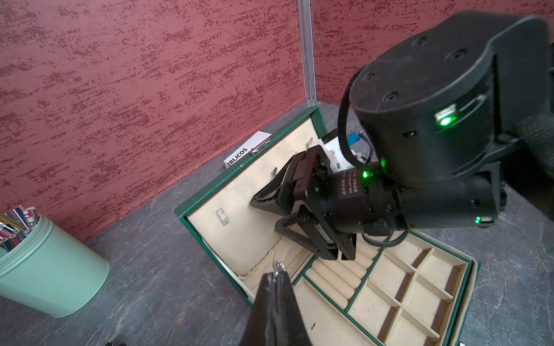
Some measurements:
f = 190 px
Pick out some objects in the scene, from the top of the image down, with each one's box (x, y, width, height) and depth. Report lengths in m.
green jewelry box: [174, 107, 305, 239]; 0.245 m
white printed sign: [224, 131, 47, 37]; 0.598 m

